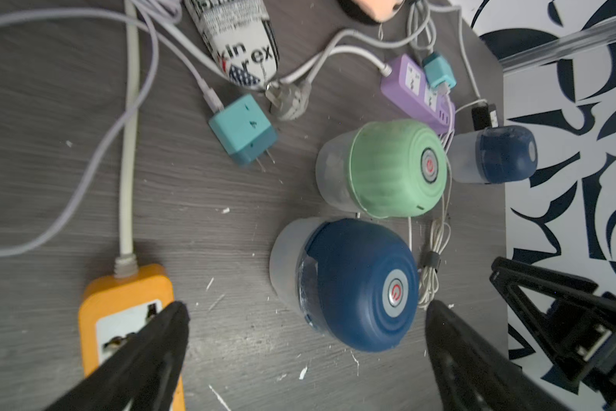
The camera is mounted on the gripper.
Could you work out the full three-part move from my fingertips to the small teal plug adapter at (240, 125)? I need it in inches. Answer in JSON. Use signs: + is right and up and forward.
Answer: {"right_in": -1.9, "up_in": 0.9, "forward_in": 5.7}
